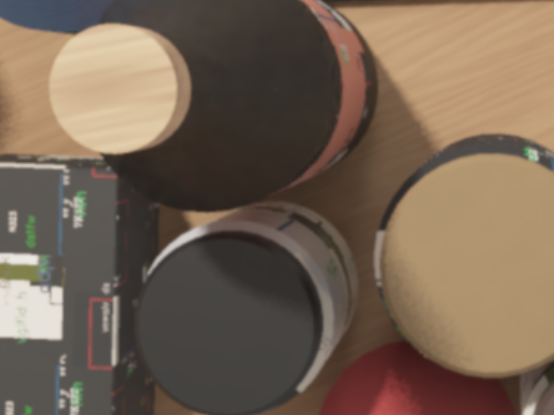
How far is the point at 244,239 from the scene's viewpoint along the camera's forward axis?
0.57 meters

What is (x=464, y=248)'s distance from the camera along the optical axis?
54.1 centimetres

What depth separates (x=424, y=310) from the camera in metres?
0.54

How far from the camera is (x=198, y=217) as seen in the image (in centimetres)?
69.3

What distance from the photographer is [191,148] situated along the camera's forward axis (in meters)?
0.45

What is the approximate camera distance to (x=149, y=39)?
38.4 cm

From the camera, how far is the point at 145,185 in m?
0.49

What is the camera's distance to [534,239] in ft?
1.76

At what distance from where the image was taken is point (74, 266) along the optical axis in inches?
24.61

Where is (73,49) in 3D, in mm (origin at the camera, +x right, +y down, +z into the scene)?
(-47, -37, 387)
